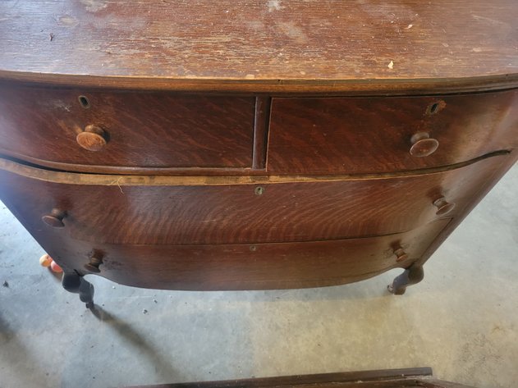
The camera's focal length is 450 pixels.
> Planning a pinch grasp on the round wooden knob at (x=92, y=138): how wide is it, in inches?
2.1 in
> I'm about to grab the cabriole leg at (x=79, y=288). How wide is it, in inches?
2.0 in
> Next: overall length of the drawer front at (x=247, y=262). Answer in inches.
37.9 in
